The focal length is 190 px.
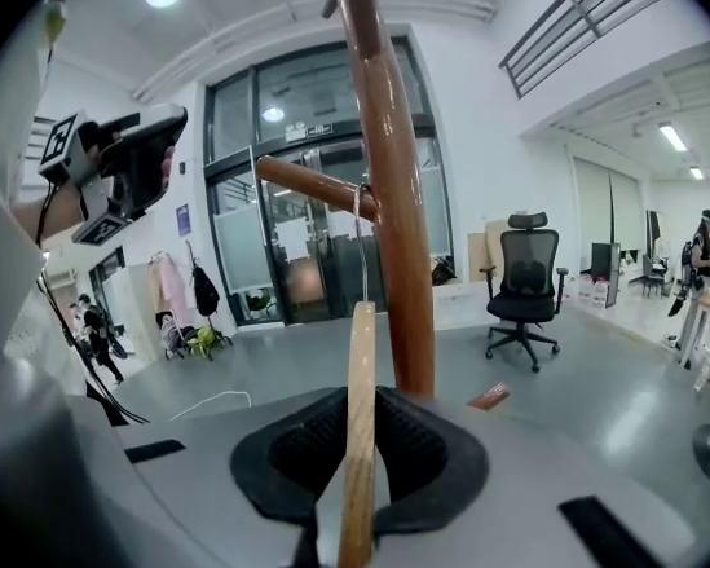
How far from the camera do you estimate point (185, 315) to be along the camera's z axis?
107.68 inches

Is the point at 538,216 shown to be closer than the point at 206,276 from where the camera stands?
Yes

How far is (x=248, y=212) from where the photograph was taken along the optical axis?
9.218 feet

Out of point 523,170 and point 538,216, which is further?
point 523,170

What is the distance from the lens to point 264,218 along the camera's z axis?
2813mm

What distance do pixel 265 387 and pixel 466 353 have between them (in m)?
1.956

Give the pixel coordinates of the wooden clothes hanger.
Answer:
[361, 436]

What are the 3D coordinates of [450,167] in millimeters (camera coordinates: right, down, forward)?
(1289, -1600, 2280)

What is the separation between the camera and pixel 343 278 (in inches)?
117.78

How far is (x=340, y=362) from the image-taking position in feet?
6.316

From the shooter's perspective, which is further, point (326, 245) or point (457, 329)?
point (326, 245)

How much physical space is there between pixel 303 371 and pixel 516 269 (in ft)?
7.671

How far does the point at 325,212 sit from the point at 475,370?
2679mm

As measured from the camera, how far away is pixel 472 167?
7.248ft

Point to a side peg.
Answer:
(313, 185)

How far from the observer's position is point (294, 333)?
2820mm

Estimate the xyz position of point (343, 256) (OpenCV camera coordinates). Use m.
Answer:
(-0.176, -0.408, 2.915)

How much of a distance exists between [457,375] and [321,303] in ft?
7.335

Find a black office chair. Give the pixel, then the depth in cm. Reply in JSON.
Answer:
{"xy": [520, 281], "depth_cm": 151.1}

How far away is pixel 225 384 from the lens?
1732mm
